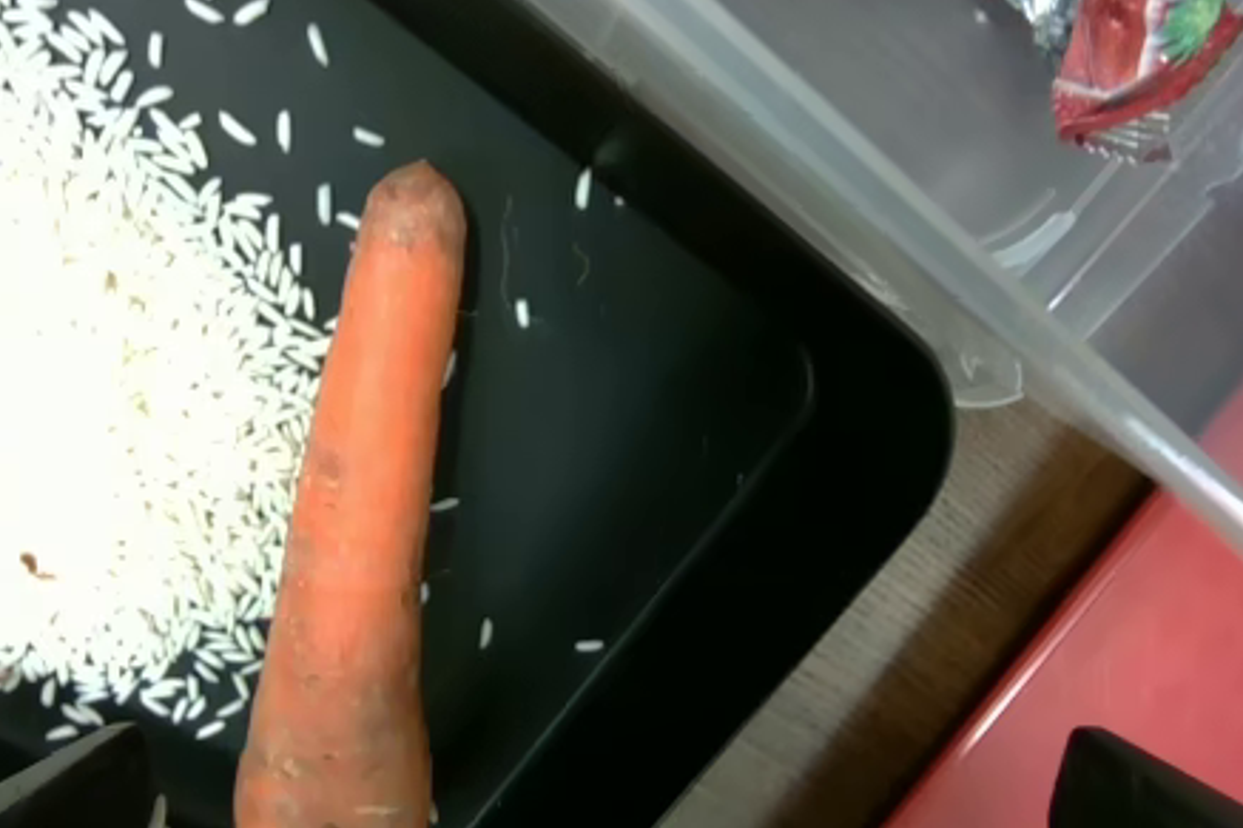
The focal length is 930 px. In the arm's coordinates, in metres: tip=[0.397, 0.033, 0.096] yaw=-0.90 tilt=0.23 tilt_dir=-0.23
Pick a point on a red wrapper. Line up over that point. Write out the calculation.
Red wrapper: at (1159, 24)
Going straight down, the gripper lands at: (521, 457)
Offset right in the picture ≈ 0.108 m
Offset up in the picture ≈ 0.083 m
Picture right, in the arm's axes = (cos(yaw), sin(yaw)) = (cos(-0.90), sin(-0.90)) = (0.622, -0.783)
Picture up, in the arm's axes = (-sin(yaw), cos(yaw)) = (0.783, 0.622)
Move = offset right × picture right + offset up × picture up = 0.108 × (0.622, -0.783) + 0.083 × (0.783, 0.622) = (0.132, -0.033) m
Goal = tip + move = (0.397, 0.033) + (0.132, -0.033) = (0.529, 0.000) m
Distance to move = √(0.132² + (-0.033)²) = 0.136 m
Lined up before the move (within 0.02 m)? 0.136 ≥ 0.02, so no
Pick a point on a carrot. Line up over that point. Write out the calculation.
Carrot: at (331, 803)
Going straight down, the gripper lands at: (521, 457)
Offset right in the picture ≈ -0.039 m
Offset up in the picture ≈ -0.054 m
Picture right, in the arm's axes = (cos(yaw), sin(yaw)) = (cos(-0.90), sin(-0.90)) = (0.622, -0.783)
Picture up, in the arm's axes = (-sin(yaw), cos(yaw)) = (0.783, 0.622)
Move = offset right × picture right + offset up × picture up = -0.039 × (0.622, -0.783) + (-0.054) × (0.783, 0.622) = (-0.067, -0.003) m
Goal = tip + move = (0.397, 0.033) + (-0.067, -0.003) = (0.330, 0.030) m
Distance to move = √((-0.067)² + (-0.003)²) = 0.067 m
Lined up before the move (within 0.02 m)? 0.067 ≥ 0.02, so no
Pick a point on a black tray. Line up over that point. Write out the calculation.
Black tray: at (698, 436)
Going straight down, the gripper lands at: (521, 457)
Offset right in the picture ≈ 0.038 m
Offset up in the picture ≈ 0.003 m
Picture right, in the arm's axes = (cos(yaw), sin(yaw)) = (cos(-0.90), sin(-0.90)) = (0.622, -0.783)
Picture up, in the arm's axes = (-sin(yaw), cos(yaw)) = (0.783, 0.622)
Move = offset right × picture right + offset up × picture up = 0.038 × (0.622, -0.783) + 0.003 × (0.783, 0.622) = (0.026, -0.028) m
Goal = tip + move = (0.397, 0.033) + (0.026, -0.028) = (0.423, 0.005) m
Distance to move = √(0.026² + (-0.028)²) = 0.038 m
Lined up before the move (within 0.02 m)? 0.038 ≥ 0.02, so no
